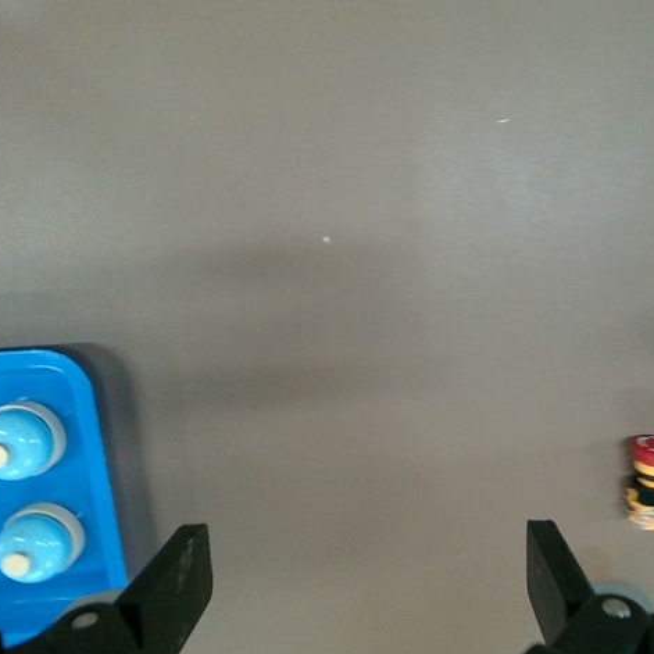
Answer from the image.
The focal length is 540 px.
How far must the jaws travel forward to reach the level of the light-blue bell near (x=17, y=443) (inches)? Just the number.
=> 10.0
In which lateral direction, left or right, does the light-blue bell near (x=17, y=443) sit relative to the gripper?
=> left
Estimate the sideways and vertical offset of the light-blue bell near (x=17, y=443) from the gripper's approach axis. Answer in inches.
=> left: 11.5, down: 2.2
